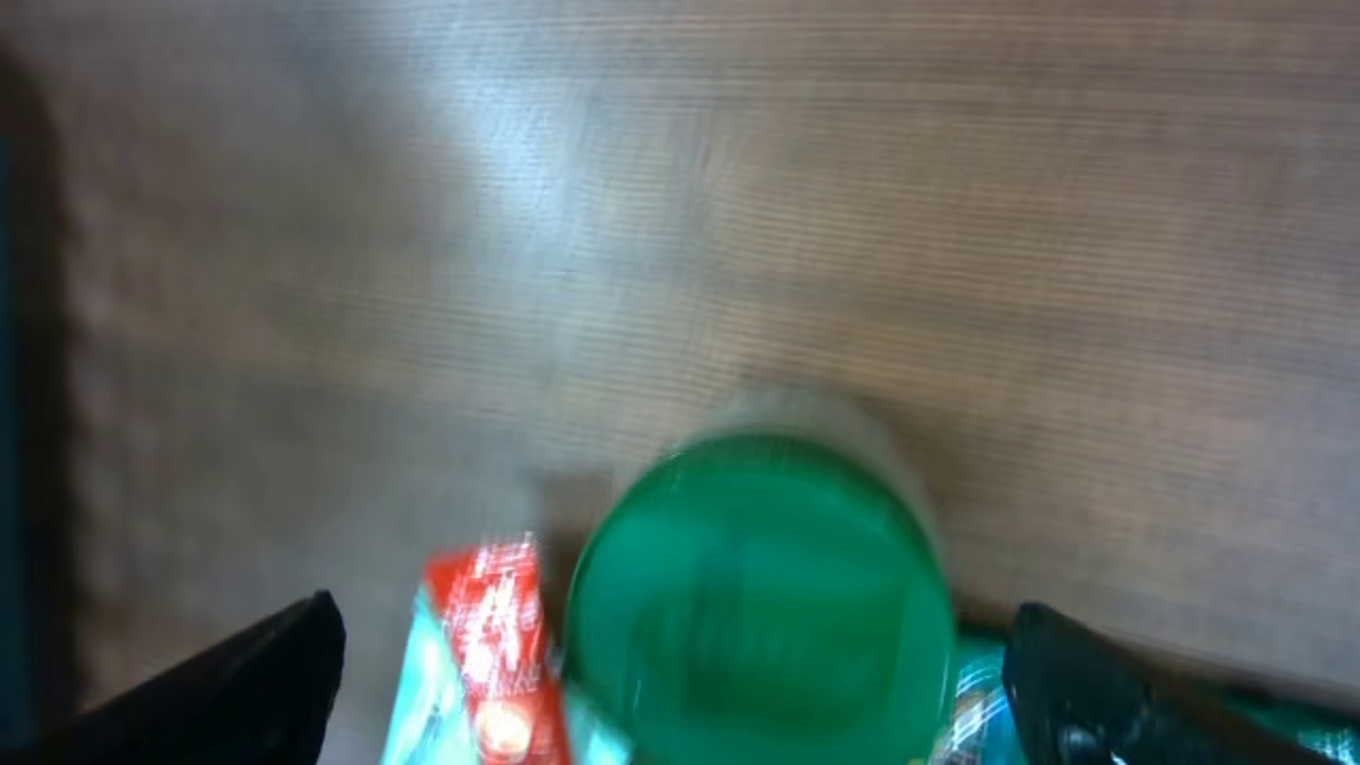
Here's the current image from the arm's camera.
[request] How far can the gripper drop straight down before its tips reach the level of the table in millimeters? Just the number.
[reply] 106
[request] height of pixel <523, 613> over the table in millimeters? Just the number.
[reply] 31
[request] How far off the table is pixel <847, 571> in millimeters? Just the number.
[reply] 84
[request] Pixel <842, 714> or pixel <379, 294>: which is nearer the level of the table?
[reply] pixel <379, 294>
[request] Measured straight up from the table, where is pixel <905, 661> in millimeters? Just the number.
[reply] 84
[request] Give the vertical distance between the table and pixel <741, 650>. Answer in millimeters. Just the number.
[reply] 84
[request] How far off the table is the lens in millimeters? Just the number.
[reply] 192
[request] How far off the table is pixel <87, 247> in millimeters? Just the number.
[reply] 0
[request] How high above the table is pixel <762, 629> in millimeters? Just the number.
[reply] 84
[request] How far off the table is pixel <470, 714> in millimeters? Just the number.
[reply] 33
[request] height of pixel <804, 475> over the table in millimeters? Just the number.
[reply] 83
